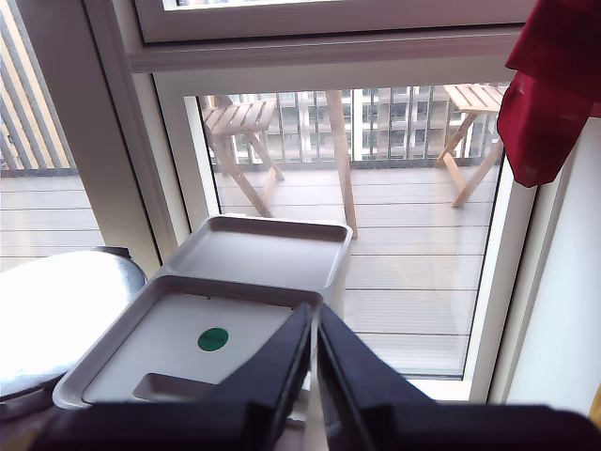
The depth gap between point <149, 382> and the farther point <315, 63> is nineteen centimetres.
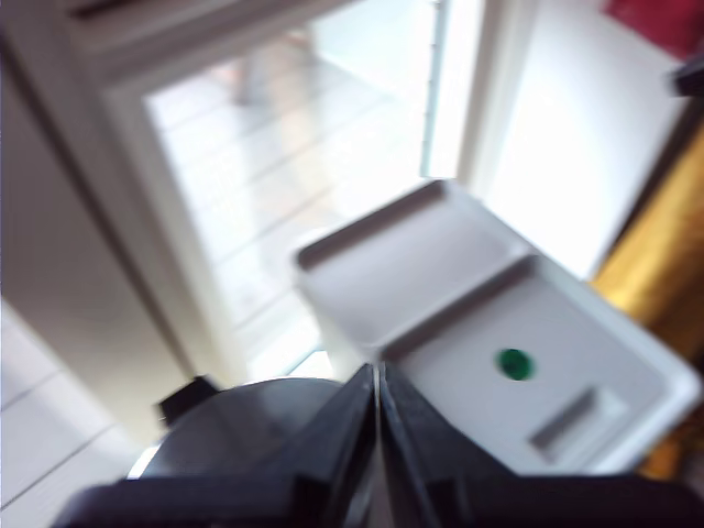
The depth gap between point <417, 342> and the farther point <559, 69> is thirty-seven centimetres.
